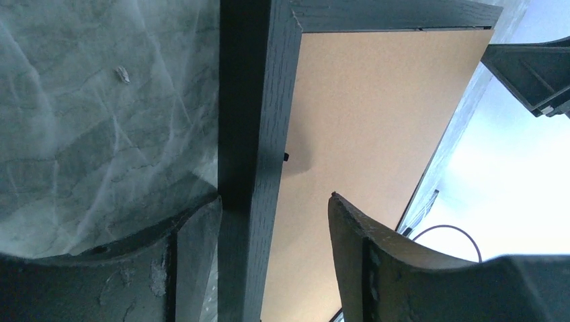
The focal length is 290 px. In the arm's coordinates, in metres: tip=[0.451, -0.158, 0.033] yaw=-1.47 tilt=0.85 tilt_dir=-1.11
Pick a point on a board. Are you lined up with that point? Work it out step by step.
Board: at (376, 100)
Where the gripper would land, going straight down: (272, 196)
Gap right in the picture ≈ 0.090 m
Gap up in the picture ≈ 0.026 m
Picture right, in the arm's axes = (cos(yaw), sin(yaw)) = (cos(-1.47), sin(-1.47)) = (0.101, -0.995)
Picture up, in the arm's axes = (-sin(yaw), cos(yaw)) = (0.995, 0.101)
Move = gap right × picture right + gap up × picture up = 0.090 × (0.101, -0.995) + 0.026 × (0.995, 0.101) = (0.035, -0.087) m
Goal = tip + move = (0.451, -0.158) + (0.035, -0.087) = (0.486, -0.245) m
Length of the move = √(0.035² + (-0.087)²) = 0.094 m
Lined up (within 0.02 m)? 0.094 ≥ 0.02, so no
